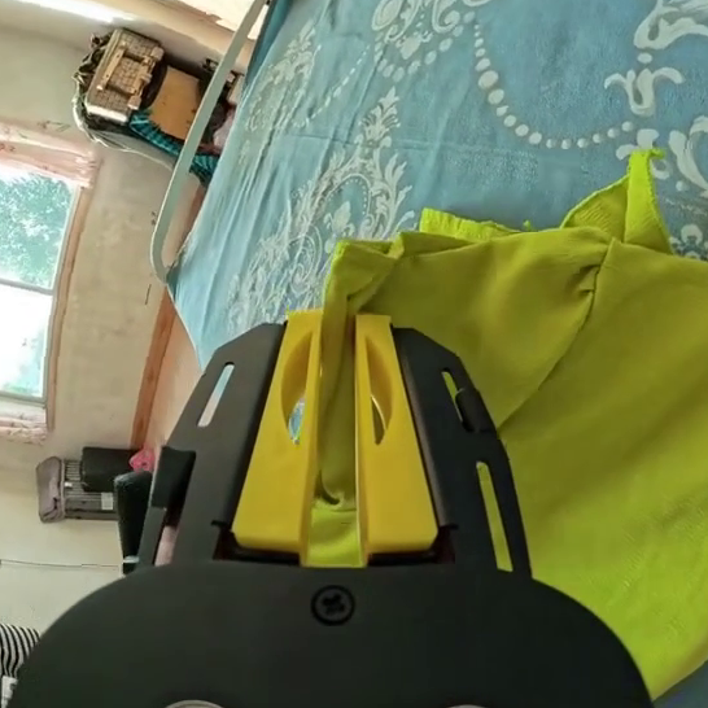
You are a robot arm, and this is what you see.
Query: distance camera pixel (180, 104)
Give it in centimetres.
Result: Somewhere near 229.0 centimetres.
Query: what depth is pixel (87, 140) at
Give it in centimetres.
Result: It's about 255.9 centimetres away.
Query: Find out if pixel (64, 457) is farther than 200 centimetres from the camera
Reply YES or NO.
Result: YES
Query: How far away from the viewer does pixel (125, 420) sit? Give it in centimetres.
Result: Roughly 433.5 centimetres.
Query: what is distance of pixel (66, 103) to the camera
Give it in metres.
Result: Approximately 2.258 metres.
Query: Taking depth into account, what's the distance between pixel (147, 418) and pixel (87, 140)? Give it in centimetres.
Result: Around 354.7 centimetres, point to point.
